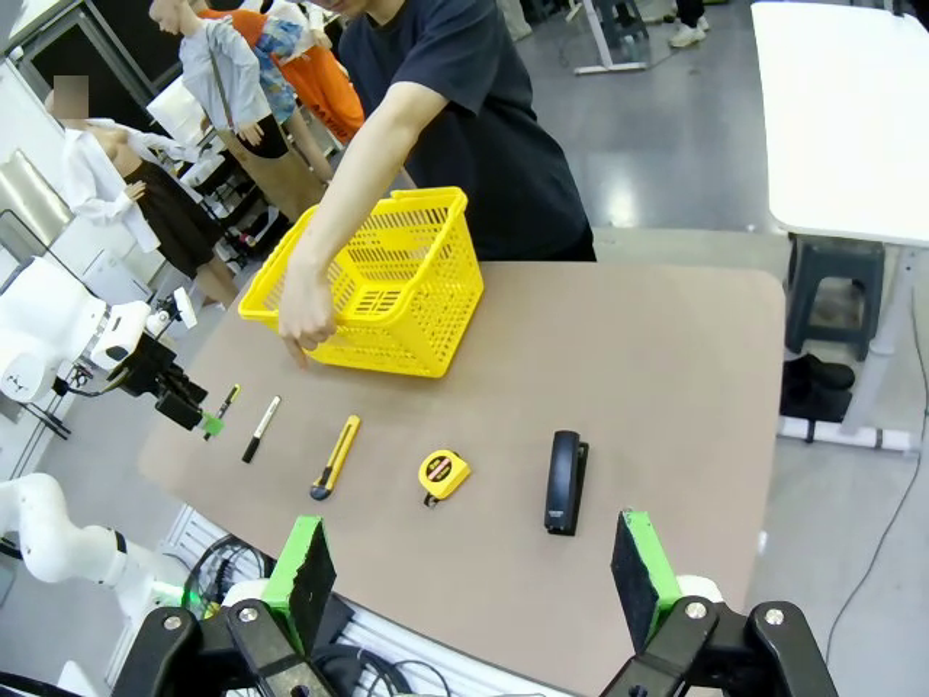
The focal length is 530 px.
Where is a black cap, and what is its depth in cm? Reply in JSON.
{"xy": [251, 450], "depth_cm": 87.5}
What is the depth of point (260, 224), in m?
3.266
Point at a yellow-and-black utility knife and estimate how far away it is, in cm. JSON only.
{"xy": [336, 458], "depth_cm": 78.1}
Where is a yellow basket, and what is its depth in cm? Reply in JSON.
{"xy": [381, 283], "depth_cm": 99.3}
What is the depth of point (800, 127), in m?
0.822
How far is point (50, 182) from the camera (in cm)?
286.1
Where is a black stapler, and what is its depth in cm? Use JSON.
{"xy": [565, 481], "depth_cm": 57.5}
